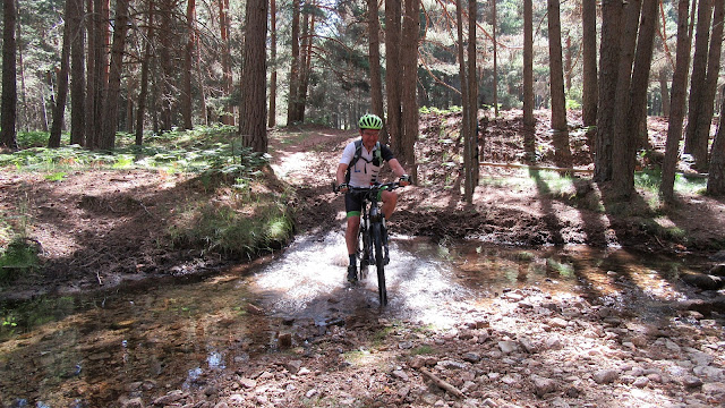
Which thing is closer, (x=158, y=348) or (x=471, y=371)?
(x=471, y=371)

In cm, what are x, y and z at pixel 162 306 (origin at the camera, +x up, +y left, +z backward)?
(-123, 240, -507)

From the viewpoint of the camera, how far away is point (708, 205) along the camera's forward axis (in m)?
8.62

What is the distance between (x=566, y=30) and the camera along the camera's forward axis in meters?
23.2

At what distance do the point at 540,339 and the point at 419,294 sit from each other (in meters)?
1.78

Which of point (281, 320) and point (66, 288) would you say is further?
point (66, 288)

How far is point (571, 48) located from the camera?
92.8ft

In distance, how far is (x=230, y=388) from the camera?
10.5 ft

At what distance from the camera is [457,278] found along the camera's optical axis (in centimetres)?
614

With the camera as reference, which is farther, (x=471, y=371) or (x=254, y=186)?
(x=254, y=186)

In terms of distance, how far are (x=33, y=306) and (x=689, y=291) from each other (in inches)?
320

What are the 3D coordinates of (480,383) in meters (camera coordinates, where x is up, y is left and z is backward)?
(-1.34, -0.88, -3.16)

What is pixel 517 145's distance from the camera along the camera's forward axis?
14.9 m

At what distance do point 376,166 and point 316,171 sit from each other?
29.6 feet

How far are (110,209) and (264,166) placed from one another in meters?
3.53

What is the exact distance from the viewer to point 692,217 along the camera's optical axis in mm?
8297

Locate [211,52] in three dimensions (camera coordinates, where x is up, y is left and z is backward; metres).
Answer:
(4.01, 4.01, -11.20)

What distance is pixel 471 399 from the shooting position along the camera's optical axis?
294 cm

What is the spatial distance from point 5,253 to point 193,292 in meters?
2.67

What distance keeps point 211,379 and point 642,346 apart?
3736 millimetres

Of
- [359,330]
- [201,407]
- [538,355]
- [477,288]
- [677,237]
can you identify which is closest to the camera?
[201,407]

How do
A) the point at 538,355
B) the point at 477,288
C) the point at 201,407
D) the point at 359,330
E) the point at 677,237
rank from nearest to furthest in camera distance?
the point at 201,407
the point at 538,355
the point at 359,330
the point at 477,288
the point at 677,237

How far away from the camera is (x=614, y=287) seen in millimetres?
5605
